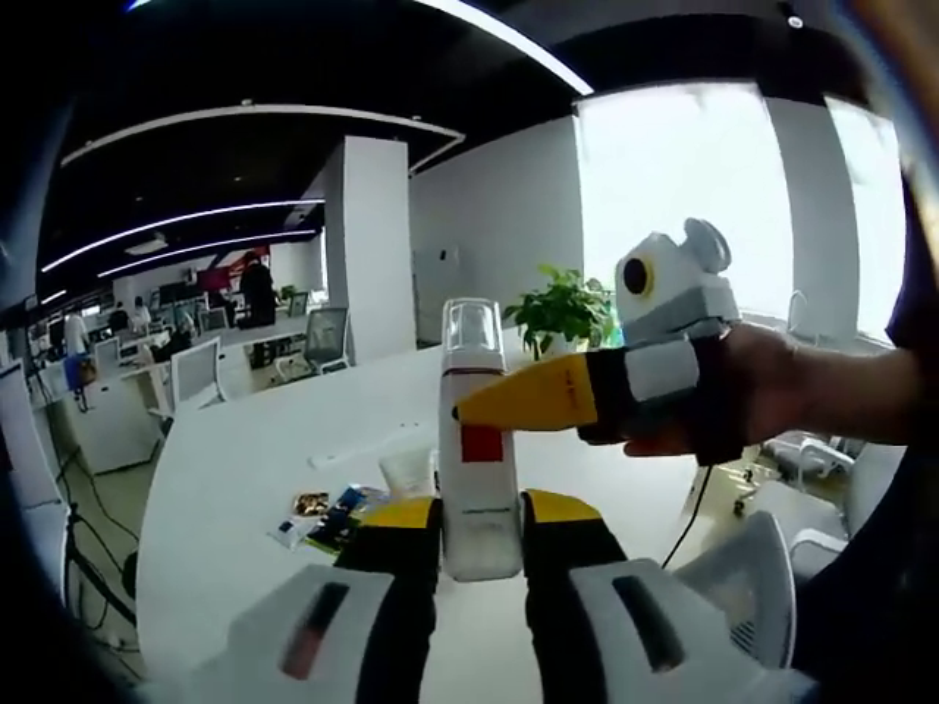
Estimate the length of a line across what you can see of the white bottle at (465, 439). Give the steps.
Real size ~ 2.7 cm
Opposite edges: (438, 441), (510, 437)
Size in pixels = sqrt((510 - 438)**2 + (441 - 437)**2) = 72 px
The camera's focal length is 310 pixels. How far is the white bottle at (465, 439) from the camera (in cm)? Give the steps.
Distance from the camera = focal length * real size / size in pixels = 310 * 2.7 / 72 = 11.6 cm
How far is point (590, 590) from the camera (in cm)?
5.0
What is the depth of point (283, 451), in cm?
58.9
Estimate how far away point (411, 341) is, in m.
3.28
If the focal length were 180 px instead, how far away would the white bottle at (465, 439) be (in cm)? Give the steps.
Distance from the camera = focal length * real size / size in pixels = 180 * 2.7 / 72 = 6.8 cm
